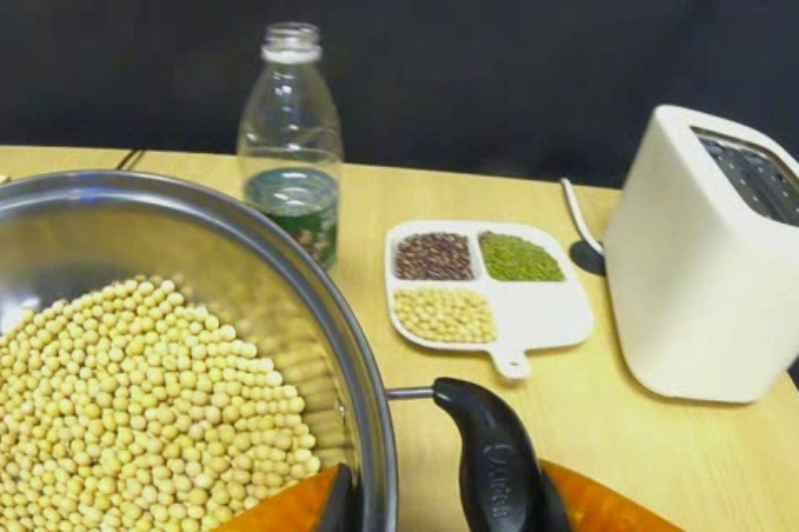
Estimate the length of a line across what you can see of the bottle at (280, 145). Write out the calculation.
Actual span ~ 5.8 cm
Opposite edges: (237, 145), (341, 145)
Span in the image = 341 - 237 = 104 px
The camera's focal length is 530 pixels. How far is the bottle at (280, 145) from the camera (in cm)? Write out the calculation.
Depth = focal length * actual span / span in the image = 530 * 5.8 / 104 = 29.6 cm
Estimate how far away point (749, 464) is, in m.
0.284
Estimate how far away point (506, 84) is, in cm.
60.1
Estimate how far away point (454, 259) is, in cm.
43.0
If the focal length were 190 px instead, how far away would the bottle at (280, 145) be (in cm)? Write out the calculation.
Depth = focal length * actual span / span in the image = 190 * 5.8 / 104 = 10.6 cm
